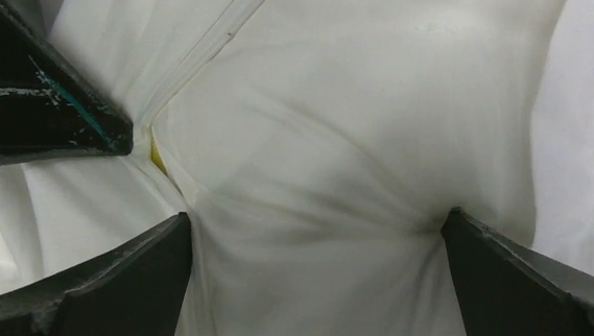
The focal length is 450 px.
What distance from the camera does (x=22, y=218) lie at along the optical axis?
6.85 inches

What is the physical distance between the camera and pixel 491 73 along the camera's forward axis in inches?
5.35

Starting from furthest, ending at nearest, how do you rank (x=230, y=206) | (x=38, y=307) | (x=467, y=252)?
1. (x=230, y=206)
2. (x=467, y=252)
3. (x=38, y=307)

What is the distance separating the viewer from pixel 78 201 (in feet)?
0.550

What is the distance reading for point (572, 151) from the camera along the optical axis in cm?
13.3

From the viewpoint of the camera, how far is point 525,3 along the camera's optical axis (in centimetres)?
13.5

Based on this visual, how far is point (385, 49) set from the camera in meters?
0.142

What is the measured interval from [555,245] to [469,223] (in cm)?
3.3

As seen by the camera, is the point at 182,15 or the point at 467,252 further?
the point at 182,15

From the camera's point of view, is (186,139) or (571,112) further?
(186,139)

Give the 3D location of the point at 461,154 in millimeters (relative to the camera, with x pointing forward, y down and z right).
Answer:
(138, -4, 52)

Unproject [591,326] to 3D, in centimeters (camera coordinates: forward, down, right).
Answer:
(6.7, 2.5, 4.6)

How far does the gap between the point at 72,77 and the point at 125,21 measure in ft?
0.087

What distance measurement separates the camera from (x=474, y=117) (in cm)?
13.6

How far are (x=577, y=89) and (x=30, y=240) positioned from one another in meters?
0.197

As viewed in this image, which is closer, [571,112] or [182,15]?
[571,112]

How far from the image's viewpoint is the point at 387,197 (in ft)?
0.475

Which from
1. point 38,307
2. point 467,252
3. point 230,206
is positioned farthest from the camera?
point 230,206

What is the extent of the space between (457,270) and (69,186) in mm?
138

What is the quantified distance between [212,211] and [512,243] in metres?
0.094

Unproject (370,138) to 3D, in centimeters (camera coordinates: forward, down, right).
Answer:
(14.3, -0.9, 2.4)

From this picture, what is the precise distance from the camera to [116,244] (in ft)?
0.539

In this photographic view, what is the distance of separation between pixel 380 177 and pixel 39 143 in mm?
117
